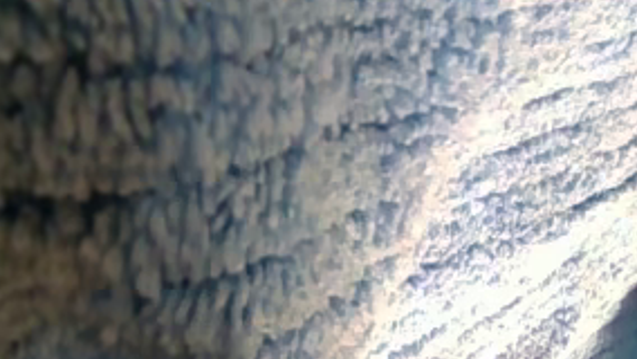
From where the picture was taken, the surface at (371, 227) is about 8.9 cm away.
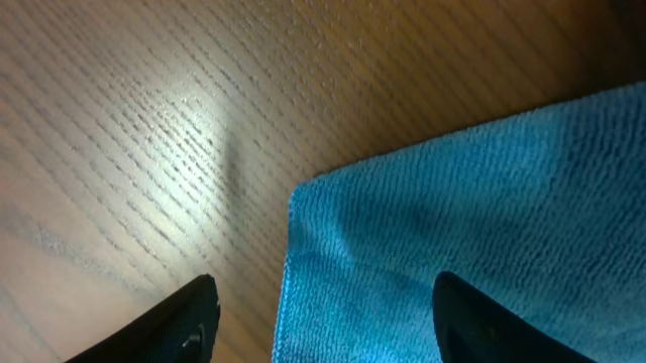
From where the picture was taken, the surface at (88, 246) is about 14.1 cm away.
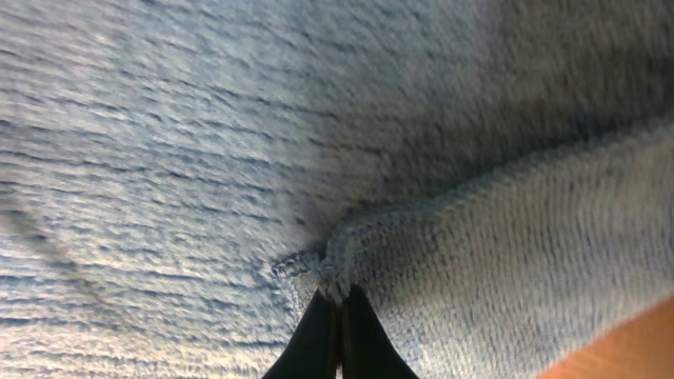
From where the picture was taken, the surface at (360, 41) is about 7.4 cm away.
